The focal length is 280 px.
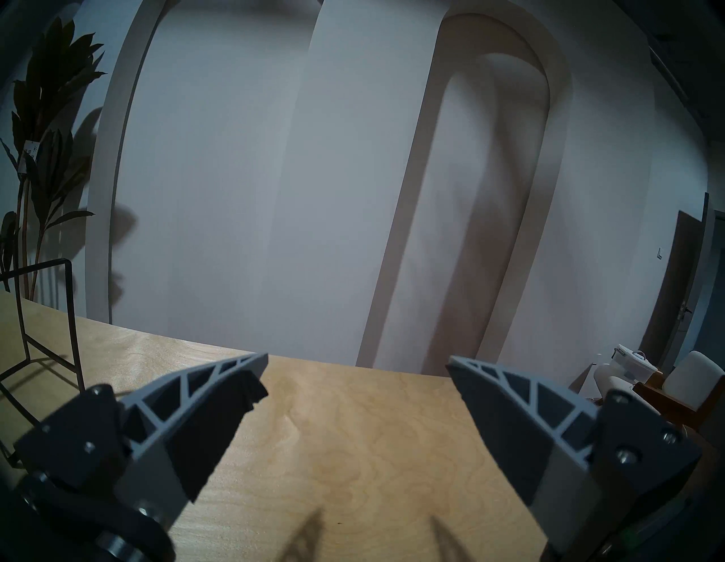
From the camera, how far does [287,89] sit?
113.5 centimetres

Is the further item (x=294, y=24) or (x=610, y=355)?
(x=610, y=355)

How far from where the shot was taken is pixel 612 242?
1424 millimetres

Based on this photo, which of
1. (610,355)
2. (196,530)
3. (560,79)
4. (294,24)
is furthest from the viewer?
(610,355)

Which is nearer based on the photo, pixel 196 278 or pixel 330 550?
pixel 330 550

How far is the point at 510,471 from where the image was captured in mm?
72

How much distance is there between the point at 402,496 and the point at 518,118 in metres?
1.758

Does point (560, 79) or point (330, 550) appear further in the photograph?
point (560, 79)

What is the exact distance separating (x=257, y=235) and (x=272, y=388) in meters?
1.093

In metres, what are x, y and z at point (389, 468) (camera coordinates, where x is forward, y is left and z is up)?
(0.244, -0.029, -0.177)

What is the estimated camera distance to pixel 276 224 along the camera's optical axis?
3.675 ft

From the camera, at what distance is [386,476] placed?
0.768 feet

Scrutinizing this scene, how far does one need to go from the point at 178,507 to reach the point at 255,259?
52.83 inches

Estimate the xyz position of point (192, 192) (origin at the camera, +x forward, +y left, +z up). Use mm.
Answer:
(1189, 763, 403)

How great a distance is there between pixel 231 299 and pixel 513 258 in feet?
5.031

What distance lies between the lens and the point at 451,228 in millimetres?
1447

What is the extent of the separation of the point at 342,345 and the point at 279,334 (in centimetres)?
29.6

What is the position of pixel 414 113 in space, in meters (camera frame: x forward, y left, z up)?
(1.081, -0.230, 0.691)

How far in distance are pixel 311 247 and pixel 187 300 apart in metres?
0.711

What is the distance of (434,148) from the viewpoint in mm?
1324

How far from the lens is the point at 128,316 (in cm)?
128.3

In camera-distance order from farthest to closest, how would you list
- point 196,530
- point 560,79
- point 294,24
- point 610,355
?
point 610,355
point 560,79
point 294,24
point 196,530

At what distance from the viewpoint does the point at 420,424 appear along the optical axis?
1.030ft
